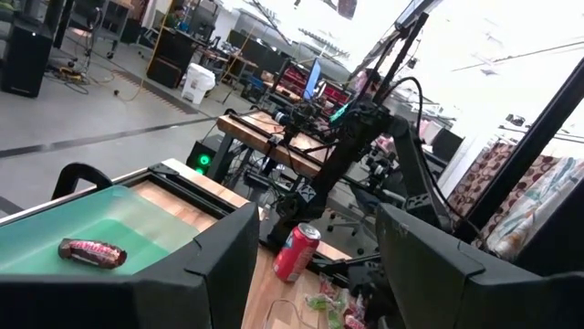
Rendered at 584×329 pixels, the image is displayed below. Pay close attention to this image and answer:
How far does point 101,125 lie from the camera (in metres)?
2.874

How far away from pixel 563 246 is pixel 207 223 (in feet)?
7.071

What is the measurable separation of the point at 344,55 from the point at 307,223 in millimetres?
5129

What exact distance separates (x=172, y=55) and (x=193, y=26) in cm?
63.9

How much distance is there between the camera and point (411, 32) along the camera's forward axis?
179.0 cm

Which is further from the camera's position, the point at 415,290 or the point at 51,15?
the point at 51,15

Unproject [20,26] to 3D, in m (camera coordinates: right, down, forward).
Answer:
(-2.303, -1.177, 2.472)

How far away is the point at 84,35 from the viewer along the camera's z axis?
14.126 ft

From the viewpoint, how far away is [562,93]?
58.5cm

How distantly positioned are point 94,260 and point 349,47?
5.430 metres

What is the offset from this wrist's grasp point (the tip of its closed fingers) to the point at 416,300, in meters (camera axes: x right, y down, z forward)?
(0.023, 0.016, -0.031)

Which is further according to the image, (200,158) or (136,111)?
(136,111)

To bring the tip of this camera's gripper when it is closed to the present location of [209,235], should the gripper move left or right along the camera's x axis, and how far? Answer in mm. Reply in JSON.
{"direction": "left", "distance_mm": 32}

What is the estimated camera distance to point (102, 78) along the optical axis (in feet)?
13.518

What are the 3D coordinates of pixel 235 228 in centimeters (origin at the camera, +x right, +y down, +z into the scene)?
(-1.6, 1.7, 8.1)

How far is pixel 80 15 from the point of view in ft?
13.258

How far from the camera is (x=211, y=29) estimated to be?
521.4cm

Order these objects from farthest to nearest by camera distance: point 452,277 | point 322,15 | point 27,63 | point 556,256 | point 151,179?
point 322,15 → point 27,63 → point 556,256 → point 151,179 → point 452,277

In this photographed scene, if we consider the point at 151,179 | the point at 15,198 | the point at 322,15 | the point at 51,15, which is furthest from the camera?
the point at 322,15

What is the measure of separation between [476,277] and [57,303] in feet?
0.226

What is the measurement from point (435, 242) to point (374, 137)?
571 millimetres

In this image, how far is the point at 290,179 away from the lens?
333.3cm

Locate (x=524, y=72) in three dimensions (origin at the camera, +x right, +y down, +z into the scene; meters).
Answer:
(3.181, -1.299, 4.033)

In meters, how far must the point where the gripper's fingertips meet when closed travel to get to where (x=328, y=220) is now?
3.442

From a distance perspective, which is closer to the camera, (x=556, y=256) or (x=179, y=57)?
(x=556, y=256)

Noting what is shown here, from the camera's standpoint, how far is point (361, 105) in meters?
0.615

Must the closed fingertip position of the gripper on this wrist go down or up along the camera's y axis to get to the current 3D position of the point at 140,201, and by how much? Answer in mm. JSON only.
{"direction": "down", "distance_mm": 46}
